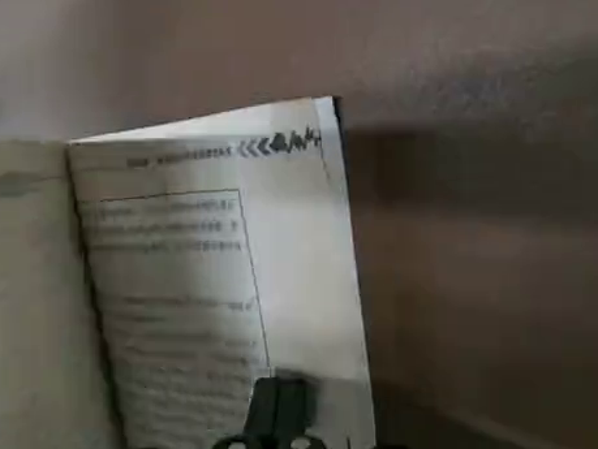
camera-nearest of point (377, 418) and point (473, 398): point (473, 398)
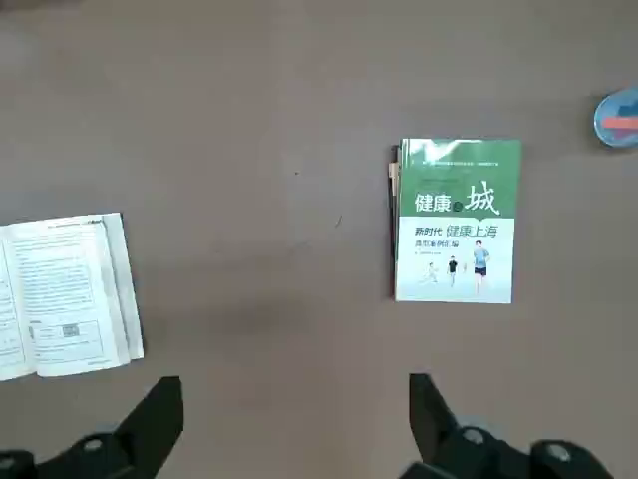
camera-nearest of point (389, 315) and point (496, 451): point (496, 451)
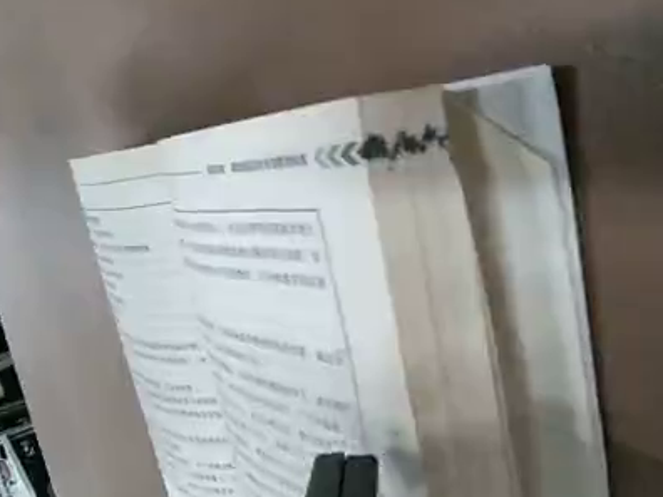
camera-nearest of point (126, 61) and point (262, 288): point (262, 288)
